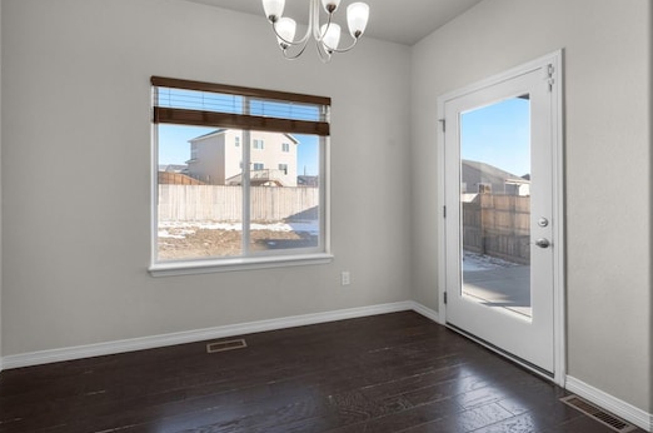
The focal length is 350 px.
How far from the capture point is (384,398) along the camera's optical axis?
2183mm

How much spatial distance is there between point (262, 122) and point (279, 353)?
1932mm

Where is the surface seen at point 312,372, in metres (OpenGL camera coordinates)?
(-0.11, -1.07, -2.48)

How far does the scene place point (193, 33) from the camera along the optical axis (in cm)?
278

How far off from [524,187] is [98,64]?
3.25 metres

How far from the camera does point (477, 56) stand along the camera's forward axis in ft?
9.57

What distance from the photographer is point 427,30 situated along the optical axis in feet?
11.0

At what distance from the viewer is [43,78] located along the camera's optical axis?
2345 mm

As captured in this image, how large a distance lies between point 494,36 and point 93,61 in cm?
306

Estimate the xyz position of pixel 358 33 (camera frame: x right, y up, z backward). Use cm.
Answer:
(17, 98, -185)

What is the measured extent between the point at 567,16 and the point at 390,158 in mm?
1760

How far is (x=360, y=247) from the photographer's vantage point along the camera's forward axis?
3.56 meters

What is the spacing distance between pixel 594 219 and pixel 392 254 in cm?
184

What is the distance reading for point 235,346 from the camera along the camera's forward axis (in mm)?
2860

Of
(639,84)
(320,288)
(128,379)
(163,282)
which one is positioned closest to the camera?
(639,84)

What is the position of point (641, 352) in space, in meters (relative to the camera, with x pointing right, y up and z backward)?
(1.65, -0.71, -1.99)

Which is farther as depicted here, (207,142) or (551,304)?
(207,142)

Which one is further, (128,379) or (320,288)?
(320,288)

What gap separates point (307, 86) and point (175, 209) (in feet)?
5.29

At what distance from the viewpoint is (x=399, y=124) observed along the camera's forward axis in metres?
3.67

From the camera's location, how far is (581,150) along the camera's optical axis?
2.21 metres

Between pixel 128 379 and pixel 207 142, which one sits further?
pixel 207 142

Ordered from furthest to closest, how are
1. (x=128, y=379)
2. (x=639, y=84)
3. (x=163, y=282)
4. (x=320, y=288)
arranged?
(x=320, y=288), (x=163, y=282), (x=128, y=379), (x=639, y=84)
